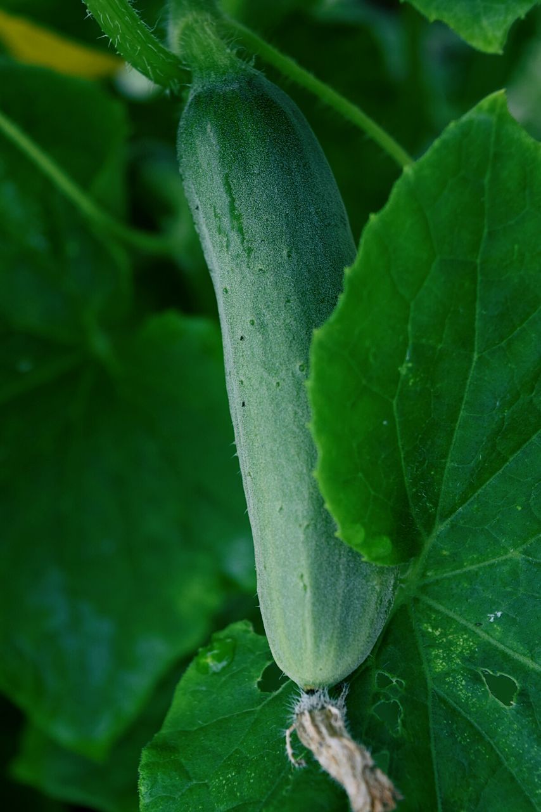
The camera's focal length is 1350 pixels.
The distance from the camera to the hairy stem at (x=322, y=92) is 29 cm.
The estimated length of the young cucumber fruit at (x=266, y=359) is 12 cm.
